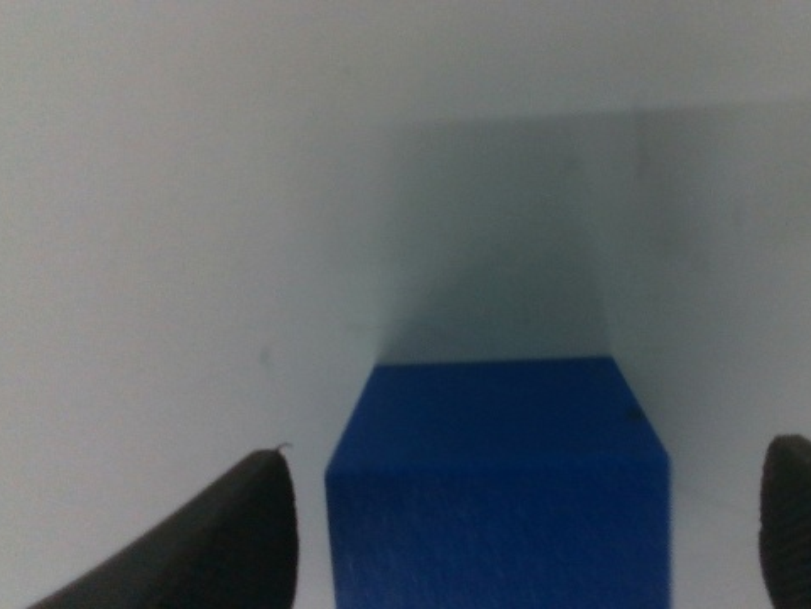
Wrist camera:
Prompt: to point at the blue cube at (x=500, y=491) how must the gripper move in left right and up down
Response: left 0.5 cm and up 0.3 cm

